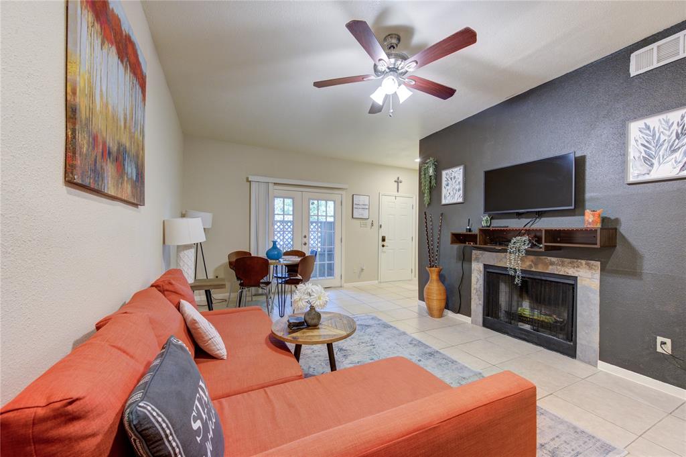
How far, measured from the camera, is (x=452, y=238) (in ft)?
12.4

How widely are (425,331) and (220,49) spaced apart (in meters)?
3.55

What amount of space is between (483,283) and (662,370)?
160 centimetres

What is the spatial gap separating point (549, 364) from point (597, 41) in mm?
2754

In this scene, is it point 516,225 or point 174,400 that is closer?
point 174,400

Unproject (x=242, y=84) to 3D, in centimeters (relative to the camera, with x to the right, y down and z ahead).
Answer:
(-106, -152, 298)

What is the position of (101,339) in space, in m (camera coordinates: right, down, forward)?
(-0.76, 0.35, 0.89)

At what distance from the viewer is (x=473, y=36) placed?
1747mm

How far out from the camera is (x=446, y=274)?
13.5ft

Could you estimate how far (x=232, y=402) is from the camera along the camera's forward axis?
1257 mm

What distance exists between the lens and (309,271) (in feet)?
14.3

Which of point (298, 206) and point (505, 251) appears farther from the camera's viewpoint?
point (298, 206)

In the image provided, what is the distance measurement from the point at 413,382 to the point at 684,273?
229 cm

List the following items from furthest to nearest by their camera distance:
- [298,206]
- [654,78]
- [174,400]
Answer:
[298,206] > [654,78] > [174,400]

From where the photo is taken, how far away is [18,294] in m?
0.76

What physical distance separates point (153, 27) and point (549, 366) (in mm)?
4308

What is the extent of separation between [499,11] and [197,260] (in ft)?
16.3

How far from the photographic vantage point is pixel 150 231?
7.50ft

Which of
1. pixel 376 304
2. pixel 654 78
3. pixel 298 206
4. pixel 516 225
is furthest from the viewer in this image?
pixel 298 206

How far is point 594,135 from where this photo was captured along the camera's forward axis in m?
2.57

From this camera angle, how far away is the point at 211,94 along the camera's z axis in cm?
324

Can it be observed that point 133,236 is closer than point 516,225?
Yes

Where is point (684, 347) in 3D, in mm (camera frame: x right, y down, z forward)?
(2482, 867, 2059)
